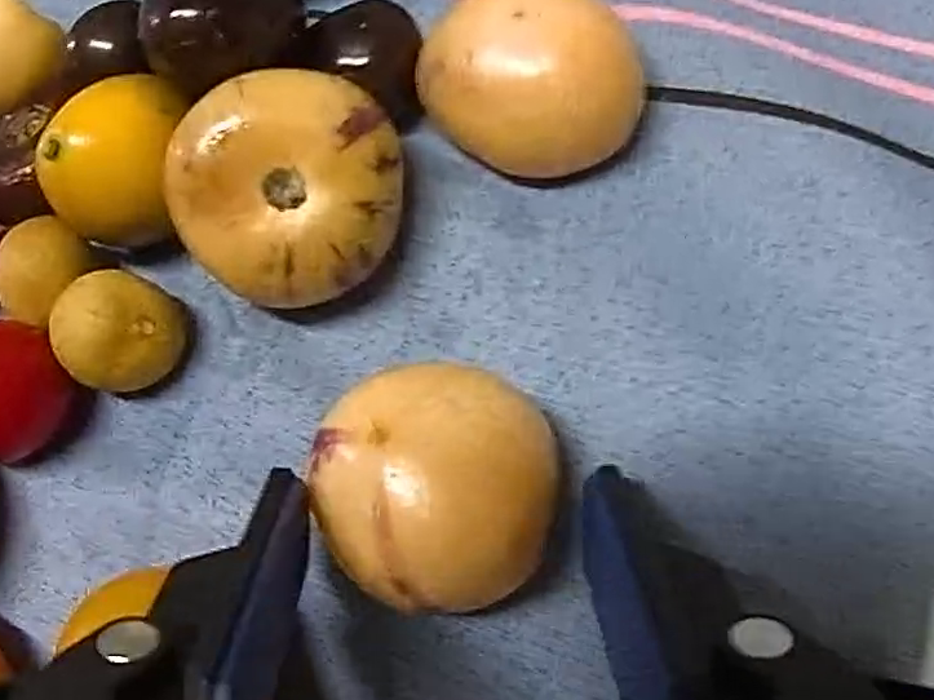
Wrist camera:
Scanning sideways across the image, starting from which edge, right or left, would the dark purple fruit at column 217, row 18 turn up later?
right

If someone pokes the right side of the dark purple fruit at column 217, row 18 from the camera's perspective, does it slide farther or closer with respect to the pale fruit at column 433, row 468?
farther

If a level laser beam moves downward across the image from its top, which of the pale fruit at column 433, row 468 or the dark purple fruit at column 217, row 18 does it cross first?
the dark purple fruit

